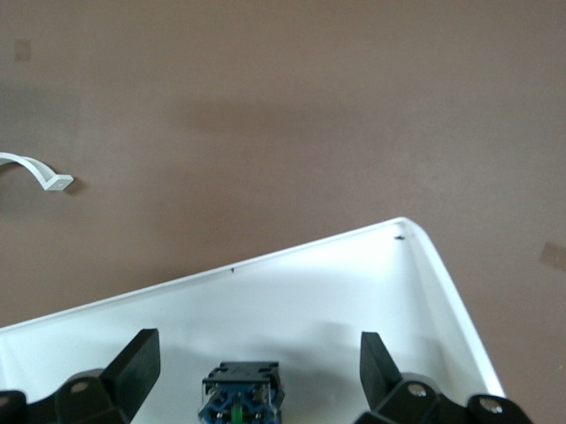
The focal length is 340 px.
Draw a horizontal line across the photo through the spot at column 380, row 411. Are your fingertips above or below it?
above
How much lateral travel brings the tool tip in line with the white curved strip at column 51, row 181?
280 millimetres left
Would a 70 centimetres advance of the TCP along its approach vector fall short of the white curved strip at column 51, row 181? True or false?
false
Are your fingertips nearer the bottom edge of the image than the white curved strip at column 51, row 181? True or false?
true
